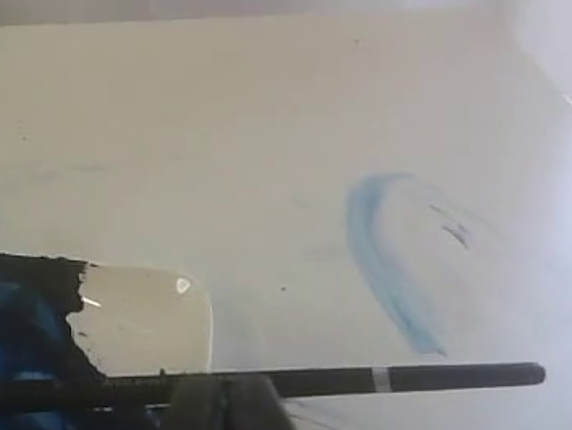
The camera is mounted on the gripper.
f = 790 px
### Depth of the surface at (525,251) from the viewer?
About 432mm from the camera.

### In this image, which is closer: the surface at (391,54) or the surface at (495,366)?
The closer one is the surface at (495,366).

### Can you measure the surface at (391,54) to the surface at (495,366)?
My estimate is 353mm.

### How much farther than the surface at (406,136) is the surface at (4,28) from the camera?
I'd say 162mm.

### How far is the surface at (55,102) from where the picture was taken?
That's 575mm.

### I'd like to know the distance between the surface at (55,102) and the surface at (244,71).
Around 148mm.

